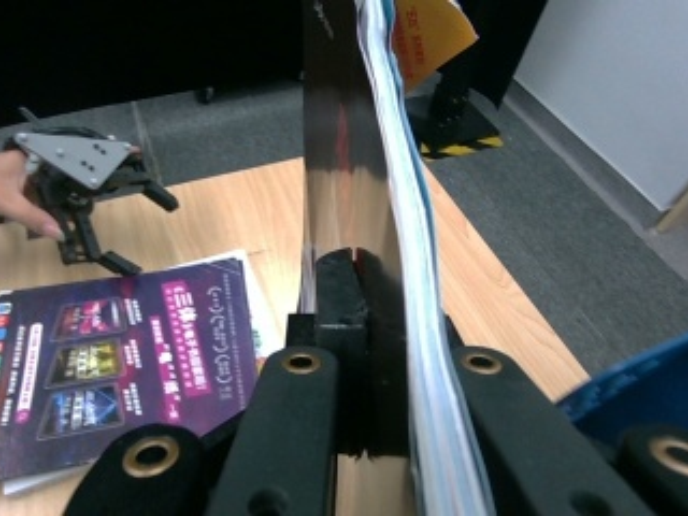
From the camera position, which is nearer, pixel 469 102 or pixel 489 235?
pixel 489 235

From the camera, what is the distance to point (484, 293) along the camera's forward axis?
0.558m

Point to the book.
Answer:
(347, 162)

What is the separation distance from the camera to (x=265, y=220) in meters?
0.598

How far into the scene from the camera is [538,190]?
158.6 cm

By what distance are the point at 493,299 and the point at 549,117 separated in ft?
4.676

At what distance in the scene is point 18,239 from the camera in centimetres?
54.3

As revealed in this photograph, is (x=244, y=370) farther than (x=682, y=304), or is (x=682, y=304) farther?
(x=682, y=304)

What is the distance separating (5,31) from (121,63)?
1.001ft

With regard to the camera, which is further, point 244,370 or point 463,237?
point 463,237

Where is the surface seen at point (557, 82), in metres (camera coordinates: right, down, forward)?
(0.750, -0.616, 1.670)

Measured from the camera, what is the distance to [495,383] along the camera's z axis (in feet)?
0.222

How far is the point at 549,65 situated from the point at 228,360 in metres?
1.683

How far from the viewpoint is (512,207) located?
152.5 cm

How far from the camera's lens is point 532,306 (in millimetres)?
553

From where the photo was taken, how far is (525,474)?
0.166 ft

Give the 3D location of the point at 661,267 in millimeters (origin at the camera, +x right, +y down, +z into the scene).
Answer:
(932, 29, 1413)

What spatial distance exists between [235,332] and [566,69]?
1.613 meters
